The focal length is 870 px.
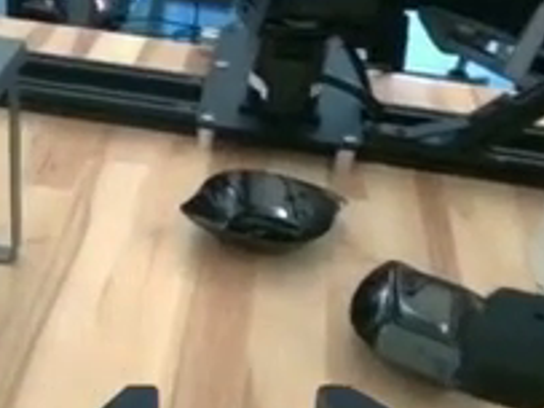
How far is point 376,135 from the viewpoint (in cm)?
69.2

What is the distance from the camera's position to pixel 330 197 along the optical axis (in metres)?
0.57

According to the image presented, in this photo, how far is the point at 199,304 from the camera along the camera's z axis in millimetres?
507

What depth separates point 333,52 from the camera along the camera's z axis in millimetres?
748

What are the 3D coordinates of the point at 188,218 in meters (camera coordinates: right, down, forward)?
(-0.057, 0.010, 0.583)

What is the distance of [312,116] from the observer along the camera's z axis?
681 mm

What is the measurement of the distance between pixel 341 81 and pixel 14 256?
319 mm

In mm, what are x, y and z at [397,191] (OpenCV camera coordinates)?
(90, -7, 659)

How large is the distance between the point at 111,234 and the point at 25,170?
0.10 metres

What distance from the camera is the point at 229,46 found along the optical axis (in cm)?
76.3

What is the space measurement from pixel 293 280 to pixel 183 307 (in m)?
0.08

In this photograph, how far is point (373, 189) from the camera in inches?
25.90

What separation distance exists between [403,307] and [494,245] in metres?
0.16

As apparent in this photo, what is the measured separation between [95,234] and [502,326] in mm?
281

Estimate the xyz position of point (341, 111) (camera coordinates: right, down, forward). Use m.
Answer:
(0.052, -0.071, 0.701)

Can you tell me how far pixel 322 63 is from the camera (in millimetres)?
670

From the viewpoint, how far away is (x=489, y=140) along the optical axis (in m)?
0.69
